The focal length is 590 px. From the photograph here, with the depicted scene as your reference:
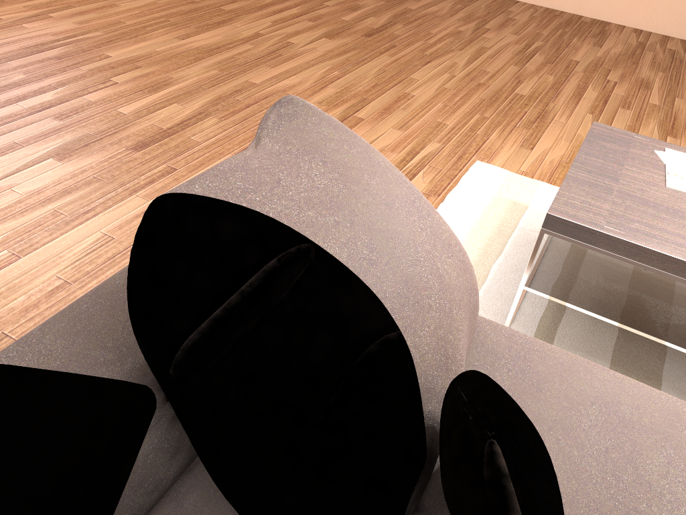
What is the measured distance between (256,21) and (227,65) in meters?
1.06

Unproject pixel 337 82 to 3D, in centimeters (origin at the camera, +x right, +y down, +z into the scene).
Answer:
(-3, -116, 395)

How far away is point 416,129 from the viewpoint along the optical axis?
11.5 feet

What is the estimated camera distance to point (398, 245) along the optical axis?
3.17ft

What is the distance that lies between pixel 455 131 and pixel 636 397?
253 cm

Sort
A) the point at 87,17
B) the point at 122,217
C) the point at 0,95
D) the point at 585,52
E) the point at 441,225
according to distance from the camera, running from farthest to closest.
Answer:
the point at 585,52 → the point at 87,17 → the point at 0,95 → the point at 122,217 → the point at 441,225

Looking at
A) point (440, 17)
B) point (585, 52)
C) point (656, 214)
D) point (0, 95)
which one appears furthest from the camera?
point (440, 17)

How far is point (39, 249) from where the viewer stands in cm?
225

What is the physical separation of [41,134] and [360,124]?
5.55 ft

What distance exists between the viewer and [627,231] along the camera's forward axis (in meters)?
1.75

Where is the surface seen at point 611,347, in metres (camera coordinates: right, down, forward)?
(0.98, 0.33, 2.16)

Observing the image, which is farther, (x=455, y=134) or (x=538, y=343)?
(x=455, y=134)

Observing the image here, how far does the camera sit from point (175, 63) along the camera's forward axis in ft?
12.8

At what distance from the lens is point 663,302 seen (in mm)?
1972

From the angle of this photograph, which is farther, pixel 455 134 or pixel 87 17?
pixel 87 17

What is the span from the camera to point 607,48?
5332 millimetres

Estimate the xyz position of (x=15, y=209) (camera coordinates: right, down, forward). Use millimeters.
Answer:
(-1342, -196, 2437)

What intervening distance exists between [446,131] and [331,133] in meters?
2.49

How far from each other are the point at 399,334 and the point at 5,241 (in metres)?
1.73

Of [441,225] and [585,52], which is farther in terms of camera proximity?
[585,52]

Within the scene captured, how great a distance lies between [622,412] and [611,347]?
1067 mm

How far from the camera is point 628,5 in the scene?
5.98 meters

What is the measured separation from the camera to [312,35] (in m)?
4.70
